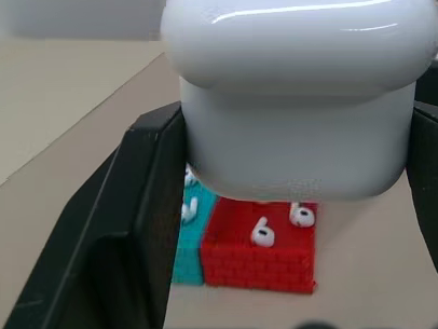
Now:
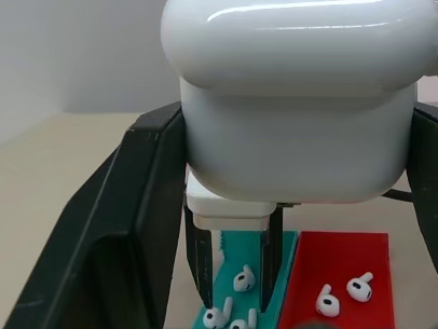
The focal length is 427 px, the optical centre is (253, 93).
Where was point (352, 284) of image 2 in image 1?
hidden
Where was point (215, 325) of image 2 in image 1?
hidden
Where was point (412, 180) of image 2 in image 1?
on the gripper
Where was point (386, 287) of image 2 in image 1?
hidden
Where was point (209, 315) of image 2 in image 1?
hidden
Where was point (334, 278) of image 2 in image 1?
hidden
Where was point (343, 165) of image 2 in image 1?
moved
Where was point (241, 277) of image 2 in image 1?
hidden
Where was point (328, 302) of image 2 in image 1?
hidden
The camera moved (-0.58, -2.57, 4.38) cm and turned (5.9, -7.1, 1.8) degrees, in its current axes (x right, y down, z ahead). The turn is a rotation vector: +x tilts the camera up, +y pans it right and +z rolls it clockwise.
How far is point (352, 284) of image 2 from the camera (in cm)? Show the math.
Match in image 1: hidden, so can't triangulate
Depth by eye ≈ 30.2 cm
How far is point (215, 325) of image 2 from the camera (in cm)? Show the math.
Match in image 1: hidden, so can't triangulate
Depth by eye ≈ 28.1 cm
